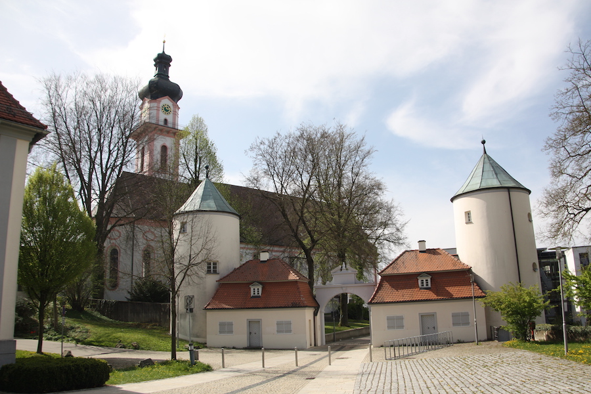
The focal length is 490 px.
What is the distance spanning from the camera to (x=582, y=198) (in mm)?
22141

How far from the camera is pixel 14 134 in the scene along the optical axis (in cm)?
1575

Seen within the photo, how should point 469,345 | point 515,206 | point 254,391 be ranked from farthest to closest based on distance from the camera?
point 515,206
point 469,345
point 254,391

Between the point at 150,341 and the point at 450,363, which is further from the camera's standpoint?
the point at 150,341

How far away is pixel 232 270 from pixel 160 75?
37.7 meters

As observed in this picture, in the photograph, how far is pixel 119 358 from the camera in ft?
70.6

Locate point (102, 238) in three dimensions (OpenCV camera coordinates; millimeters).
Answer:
(-13665, 2956, 34844)

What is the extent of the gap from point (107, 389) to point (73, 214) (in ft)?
34.7

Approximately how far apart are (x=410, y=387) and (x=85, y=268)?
16.9m

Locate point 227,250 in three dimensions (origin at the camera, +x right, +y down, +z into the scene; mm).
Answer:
(-4698, 3699, 33969)

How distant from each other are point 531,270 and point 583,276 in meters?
10.2

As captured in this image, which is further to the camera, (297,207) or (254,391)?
(297,207)

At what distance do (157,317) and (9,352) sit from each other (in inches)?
791

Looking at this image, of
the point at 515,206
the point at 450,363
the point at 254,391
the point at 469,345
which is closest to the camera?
the point at 254,391

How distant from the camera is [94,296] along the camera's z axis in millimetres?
41281

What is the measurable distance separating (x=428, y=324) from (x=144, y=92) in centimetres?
4810

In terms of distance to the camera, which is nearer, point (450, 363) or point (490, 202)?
point (450, 363)

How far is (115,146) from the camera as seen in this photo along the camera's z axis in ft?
114

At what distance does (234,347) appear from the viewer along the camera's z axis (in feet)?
100

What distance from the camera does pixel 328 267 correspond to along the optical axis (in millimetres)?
40344

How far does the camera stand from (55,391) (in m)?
13.2

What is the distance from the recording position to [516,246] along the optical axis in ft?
96.4

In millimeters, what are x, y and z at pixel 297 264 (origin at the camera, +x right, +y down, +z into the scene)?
(205, 6059, 43812)
